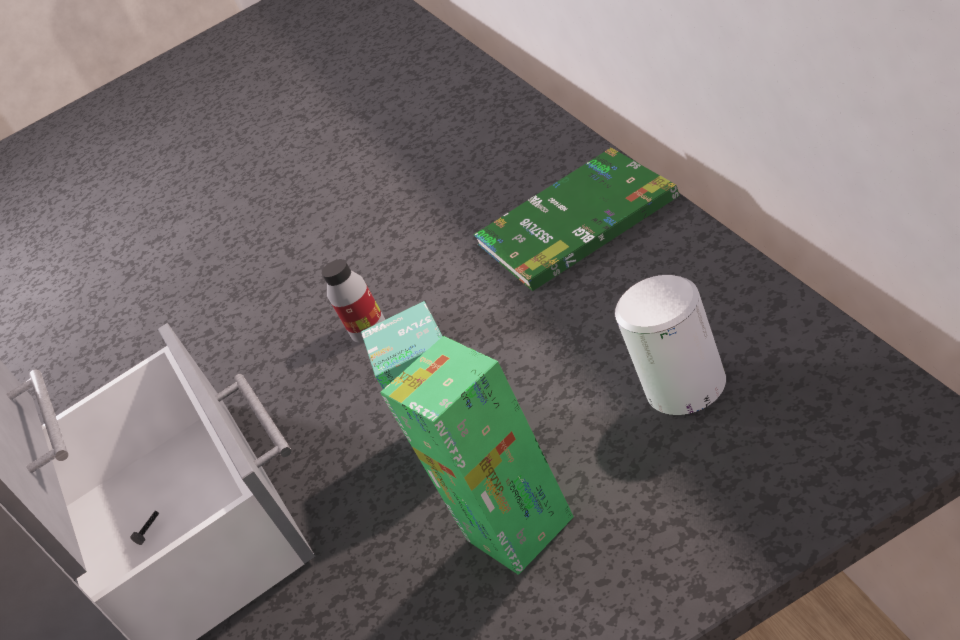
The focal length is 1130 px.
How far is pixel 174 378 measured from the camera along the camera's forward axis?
48.54 inches

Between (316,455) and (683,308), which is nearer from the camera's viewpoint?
(683,308)

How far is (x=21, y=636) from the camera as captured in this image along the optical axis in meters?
0.920

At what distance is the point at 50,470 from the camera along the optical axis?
1042 mm

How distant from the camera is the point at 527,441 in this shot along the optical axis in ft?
2.966

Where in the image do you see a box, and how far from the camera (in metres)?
[479, 452], 0.873 metres

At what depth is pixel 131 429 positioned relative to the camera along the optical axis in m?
1.234

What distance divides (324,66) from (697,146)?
2.780ft

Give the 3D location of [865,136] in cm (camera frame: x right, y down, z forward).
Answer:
(32.6, -15.5, 95.2)

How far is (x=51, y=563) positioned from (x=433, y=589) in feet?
1.024

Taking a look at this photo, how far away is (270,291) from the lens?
1.439m

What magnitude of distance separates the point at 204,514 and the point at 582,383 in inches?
15.91

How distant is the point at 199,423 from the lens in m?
1.263

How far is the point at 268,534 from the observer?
1005 millimetres

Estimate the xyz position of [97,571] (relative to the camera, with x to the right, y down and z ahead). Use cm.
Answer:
(-38.5, 25.3, 113.4)

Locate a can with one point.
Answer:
(671, 344)

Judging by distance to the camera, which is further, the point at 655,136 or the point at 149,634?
the point at 655,136

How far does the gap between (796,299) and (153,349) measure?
0.807 m

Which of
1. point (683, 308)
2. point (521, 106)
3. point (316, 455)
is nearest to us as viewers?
point (683, 308)
